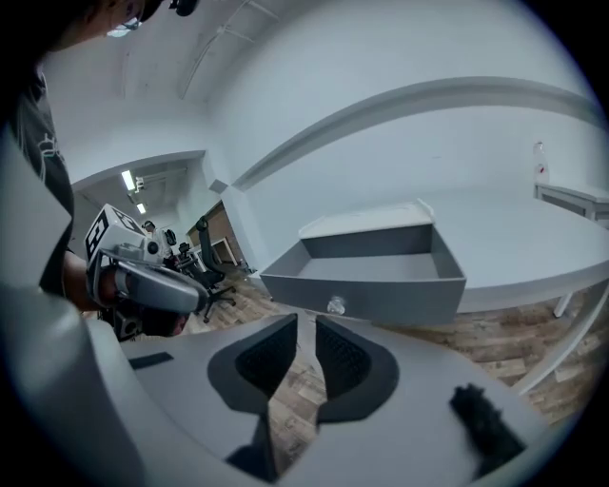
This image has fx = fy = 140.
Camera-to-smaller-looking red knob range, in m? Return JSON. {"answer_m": null}
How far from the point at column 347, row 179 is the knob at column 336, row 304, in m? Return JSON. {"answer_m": 1.157}
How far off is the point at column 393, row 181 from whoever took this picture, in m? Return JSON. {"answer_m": 0.908}
